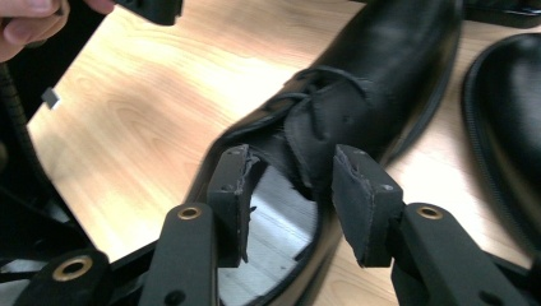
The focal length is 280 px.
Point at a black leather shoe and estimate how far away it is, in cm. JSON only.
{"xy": [502, 89], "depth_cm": 15.2}
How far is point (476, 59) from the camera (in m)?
0.17
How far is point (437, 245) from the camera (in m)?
0.06
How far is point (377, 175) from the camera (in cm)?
7.8
